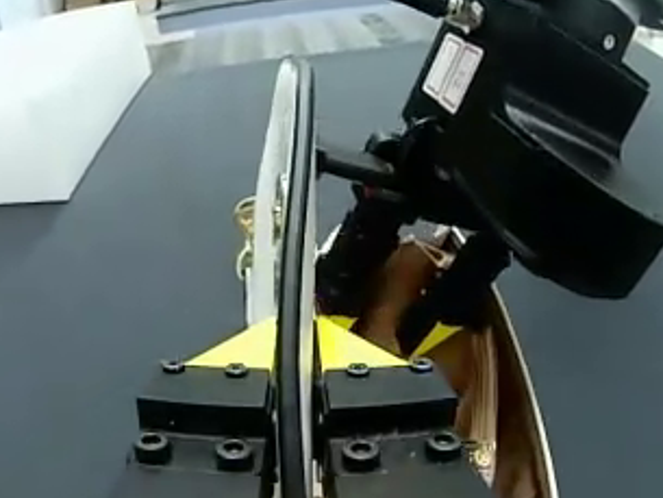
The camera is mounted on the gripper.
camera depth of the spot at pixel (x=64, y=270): 40.8 cm
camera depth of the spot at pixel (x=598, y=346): 31.6 cm
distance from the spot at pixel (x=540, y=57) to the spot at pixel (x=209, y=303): 32.4 cm
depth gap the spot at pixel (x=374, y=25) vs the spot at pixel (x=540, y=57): 74.5 cm
